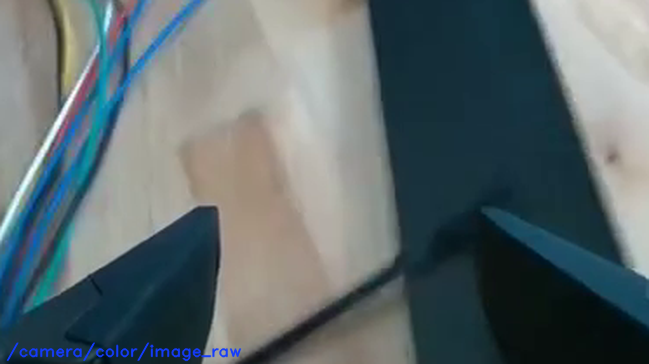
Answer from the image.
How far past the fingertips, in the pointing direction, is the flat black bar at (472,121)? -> 5.7 centimetres ahead.
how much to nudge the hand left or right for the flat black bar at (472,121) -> Should be 3.9 centimetres right.
